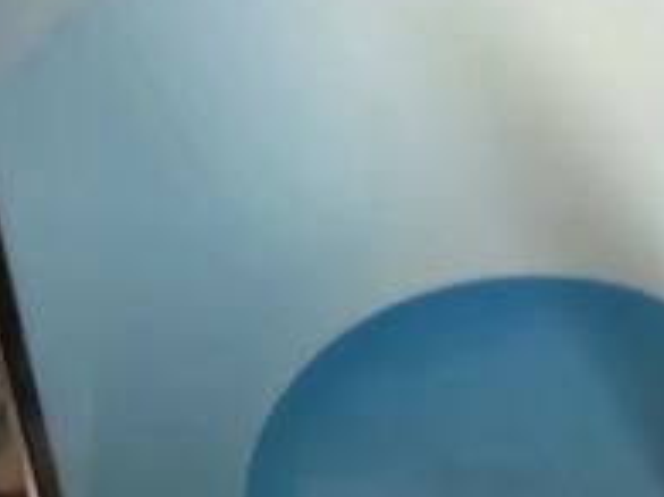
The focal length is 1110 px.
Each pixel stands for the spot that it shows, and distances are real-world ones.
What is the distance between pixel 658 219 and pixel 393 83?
18mm

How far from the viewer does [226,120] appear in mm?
70

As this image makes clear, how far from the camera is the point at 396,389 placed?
74mm

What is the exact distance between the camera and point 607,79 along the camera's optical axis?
65mm

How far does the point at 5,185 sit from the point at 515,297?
0.033 metres

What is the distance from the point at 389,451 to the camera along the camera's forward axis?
0.248 feet

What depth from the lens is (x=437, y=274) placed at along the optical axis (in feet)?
0.233

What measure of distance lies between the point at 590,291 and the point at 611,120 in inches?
0.43

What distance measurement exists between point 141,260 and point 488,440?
0.026 m

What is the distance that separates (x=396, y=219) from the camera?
0.070 m

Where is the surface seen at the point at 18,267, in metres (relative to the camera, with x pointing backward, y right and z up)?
(-0.076, -0.020, -0.001)

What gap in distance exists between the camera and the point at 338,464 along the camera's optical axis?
0.077m

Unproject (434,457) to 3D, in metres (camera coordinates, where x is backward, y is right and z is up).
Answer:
(-0.075, 0.007, -0.014)

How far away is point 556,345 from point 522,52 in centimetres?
1.9

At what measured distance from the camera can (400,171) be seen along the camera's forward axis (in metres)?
0.069

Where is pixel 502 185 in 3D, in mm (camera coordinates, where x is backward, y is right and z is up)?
(-68, 11, 4)

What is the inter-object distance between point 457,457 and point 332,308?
0.014m

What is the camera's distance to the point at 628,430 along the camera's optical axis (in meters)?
0.072
